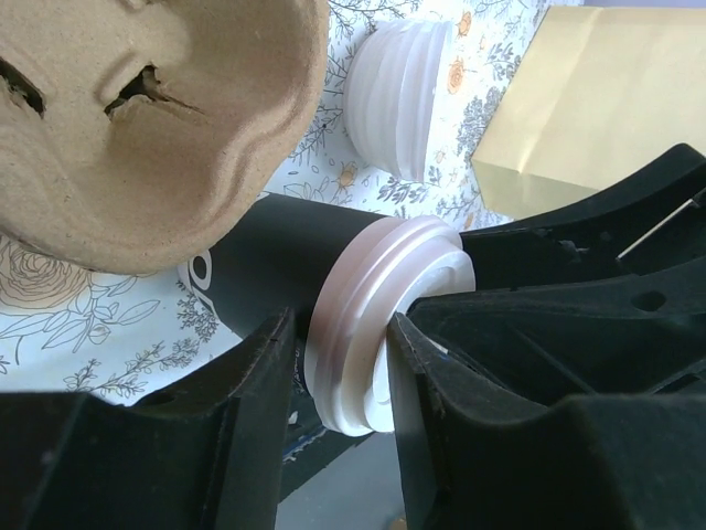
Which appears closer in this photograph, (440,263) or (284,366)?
(284,366)

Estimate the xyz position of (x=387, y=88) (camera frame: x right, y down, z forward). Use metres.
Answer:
(0.023, -0.095, 0.227)

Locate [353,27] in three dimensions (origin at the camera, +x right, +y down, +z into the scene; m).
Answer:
(0.005, -0.138, 0.246)

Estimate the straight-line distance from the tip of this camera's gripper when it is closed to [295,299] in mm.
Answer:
19

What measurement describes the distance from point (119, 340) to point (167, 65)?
0.123 meters

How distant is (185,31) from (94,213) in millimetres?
75

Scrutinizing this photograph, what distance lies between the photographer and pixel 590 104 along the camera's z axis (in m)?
0.415

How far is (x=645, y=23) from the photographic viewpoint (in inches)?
16.64

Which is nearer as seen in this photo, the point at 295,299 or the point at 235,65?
the point at 235,65

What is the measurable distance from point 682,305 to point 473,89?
32.0 cm

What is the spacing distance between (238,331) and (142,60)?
109mm

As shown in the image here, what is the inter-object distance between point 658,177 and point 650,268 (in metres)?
0.037

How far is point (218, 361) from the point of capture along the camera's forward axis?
95 millimetres

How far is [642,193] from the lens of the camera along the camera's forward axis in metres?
0.172

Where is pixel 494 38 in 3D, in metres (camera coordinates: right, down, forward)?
(0.139, -0.213, 0.396)

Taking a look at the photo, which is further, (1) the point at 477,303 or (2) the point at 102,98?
(1) the point at 477,303

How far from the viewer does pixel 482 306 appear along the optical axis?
15.6cm

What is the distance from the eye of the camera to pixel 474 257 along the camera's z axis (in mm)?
195

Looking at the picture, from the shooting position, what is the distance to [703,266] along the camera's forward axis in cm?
13.6

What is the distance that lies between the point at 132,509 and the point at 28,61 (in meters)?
0.116

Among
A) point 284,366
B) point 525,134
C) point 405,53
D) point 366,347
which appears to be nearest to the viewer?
point 284,366

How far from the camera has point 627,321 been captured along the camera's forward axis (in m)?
0.148

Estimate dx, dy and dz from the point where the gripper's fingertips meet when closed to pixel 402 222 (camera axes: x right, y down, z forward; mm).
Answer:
(22, -35, 7)

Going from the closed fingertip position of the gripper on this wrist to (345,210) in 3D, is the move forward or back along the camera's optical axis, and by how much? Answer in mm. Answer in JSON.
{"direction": "forward", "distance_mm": 32}

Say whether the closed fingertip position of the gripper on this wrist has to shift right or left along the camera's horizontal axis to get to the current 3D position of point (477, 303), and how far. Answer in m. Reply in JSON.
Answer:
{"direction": "right", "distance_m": 0.049}

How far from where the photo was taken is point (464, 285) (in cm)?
17.9

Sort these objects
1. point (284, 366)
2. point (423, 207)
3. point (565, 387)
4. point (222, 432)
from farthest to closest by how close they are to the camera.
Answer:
point (423, 207)
point (565, 387)
point (284, 366)
point (222, 432)
